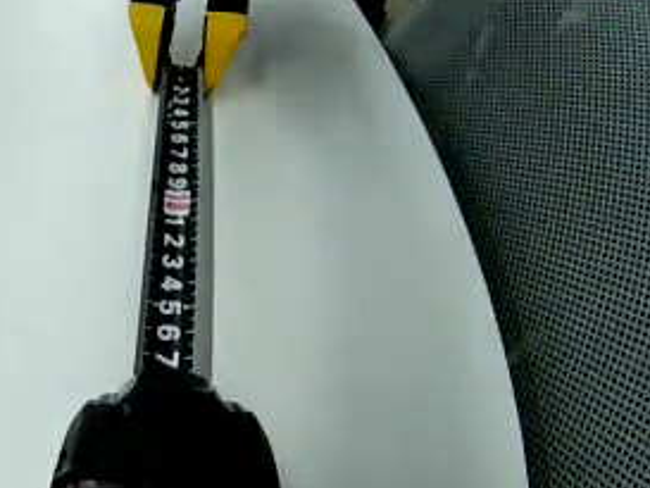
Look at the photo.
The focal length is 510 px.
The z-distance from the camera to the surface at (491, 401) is 8.0 in.
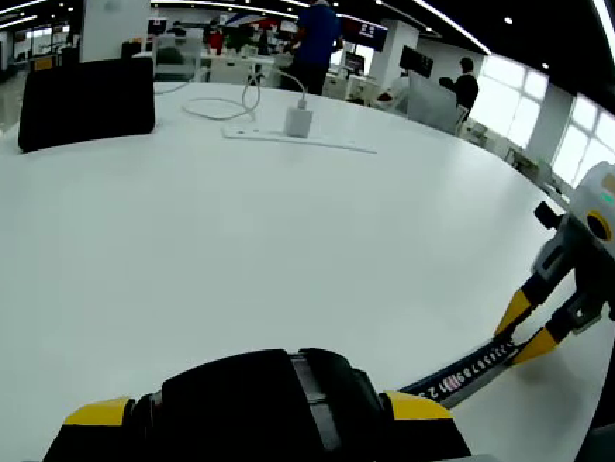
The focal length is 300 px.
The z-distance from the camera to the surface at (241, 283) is 8.1 in.
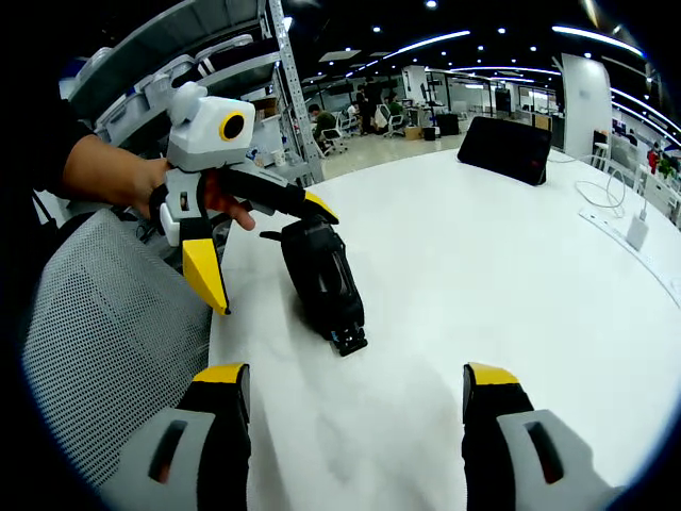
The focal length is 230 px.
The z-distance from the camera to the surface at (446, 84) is 153.9 in.
